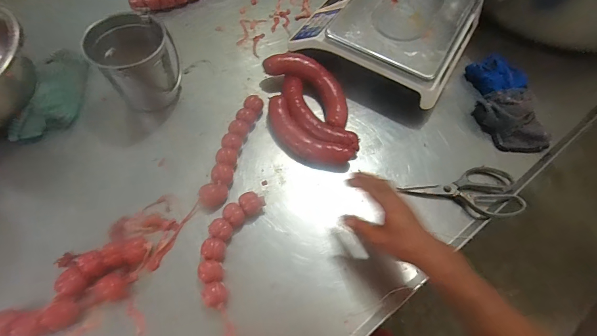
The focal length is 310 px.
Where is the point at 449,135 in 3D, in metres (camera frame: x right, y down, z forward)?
(0.304, -0.066, 0.626)

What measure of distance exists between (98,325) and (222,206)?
239 mm

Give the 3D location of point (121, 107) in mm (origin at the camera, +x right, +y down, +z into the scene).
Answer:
(-354, -121, 623)

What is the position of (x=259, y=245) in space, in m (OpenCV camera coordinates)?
(-0.063, 0.126, 0.508)

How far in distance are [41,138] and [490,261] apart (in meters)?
1.524

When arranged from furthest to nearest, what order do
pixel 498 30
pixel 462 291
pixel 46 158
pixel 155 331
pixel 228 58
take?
pixel 498 30
pixel 228 58
pixel 46 158
pixel 155 331
pixel 462 291

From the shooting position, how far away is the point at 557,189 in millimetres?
1422

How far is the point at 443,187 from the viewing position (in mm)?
554

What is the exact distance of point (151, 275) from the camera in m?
0.479

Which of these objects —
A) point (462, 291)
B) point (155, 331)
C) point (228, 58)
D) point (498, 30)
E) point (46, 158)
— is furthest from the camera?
point (498, 30)

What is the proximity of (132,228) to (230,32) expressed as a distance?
1.575 ft

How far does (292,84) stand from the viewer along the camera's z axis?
62.2 centimetres

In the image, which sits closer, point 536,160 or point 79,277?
point 79,277

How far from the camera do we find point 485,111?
2.028 feet

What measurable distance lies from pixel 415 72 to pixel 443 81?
0.375 ft

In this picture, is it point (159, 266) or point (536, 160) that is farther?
point (536, 160)

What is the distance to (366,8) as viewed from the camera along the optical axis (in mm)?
643

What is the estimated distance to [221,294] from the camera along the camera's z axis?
1.460ft

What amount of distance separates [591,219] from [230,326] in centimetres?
169.8

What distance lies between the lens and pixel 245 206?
0.515 metres

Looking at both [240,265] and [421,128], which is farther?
[421,128]

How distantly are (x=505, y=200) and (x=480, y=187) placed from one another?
0.043 meters

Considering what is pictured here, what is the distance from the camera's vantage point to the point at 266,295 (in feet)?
1.540
